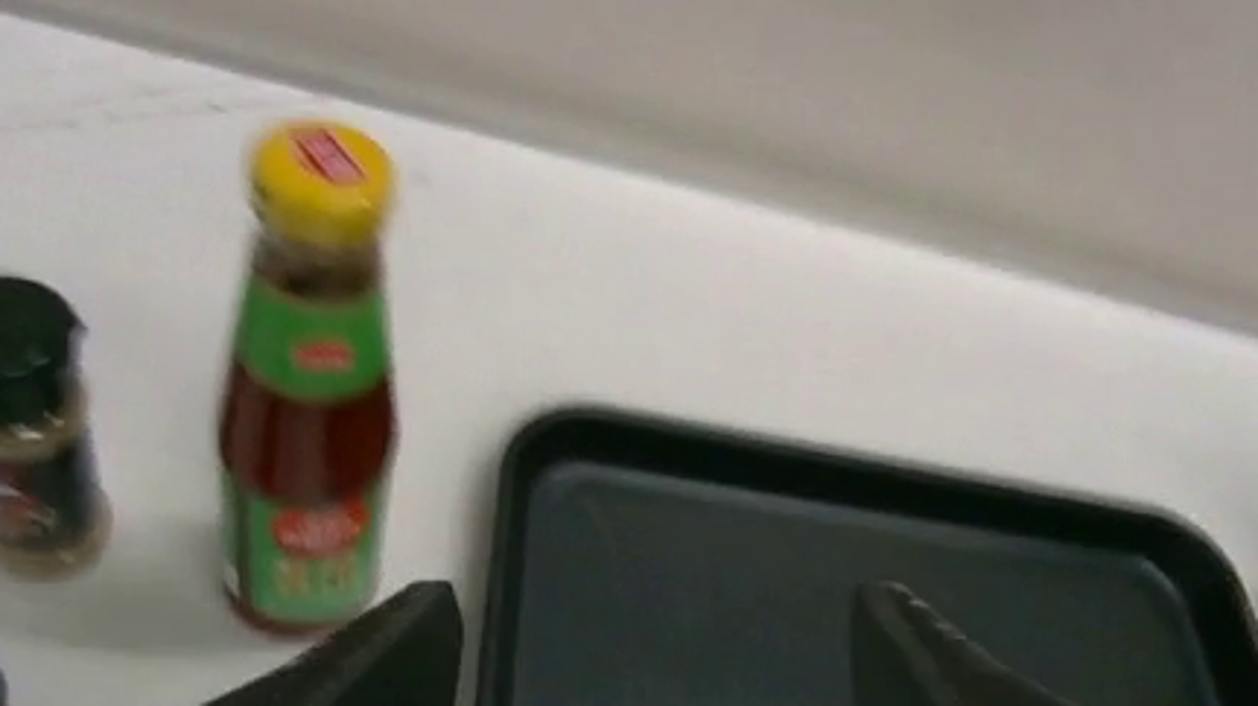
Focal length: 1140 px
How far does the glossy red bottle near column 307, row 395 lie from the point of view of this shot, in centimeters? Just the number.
30

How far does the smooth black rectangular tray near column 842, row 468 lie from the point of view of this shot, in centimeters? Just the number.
49

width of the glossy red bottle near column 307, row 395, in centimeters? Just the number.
4

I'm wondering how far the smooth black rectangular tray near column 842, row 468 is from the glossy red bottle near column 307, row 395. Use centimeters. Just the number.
26

